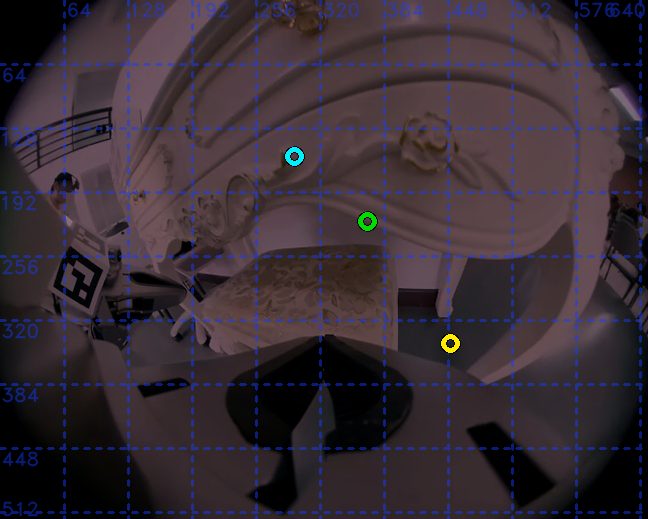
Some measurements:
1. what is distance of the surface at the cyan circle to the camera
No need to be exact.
9cm
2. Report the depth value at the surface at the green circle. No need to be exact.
9cm
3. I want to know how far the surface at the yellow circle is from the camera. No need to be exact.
43cm
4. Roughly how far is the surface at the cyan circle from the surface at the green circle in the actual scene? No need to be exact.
6cm
